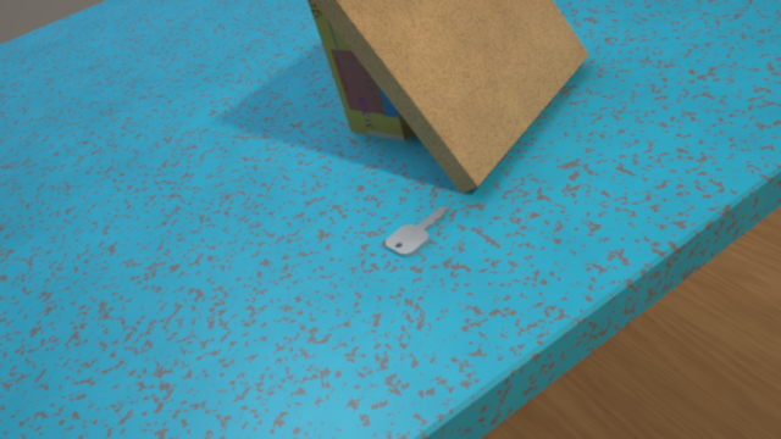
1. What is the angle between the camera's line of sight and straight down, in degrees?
53°
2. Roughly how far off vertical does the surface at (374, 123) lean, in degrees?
0°
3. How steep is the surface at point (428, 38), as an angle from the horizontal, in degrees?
59°
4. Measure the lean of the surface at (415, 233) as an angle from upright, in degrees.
89°
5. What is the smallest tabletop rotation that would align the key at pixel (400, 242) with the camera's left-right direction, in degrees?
43°
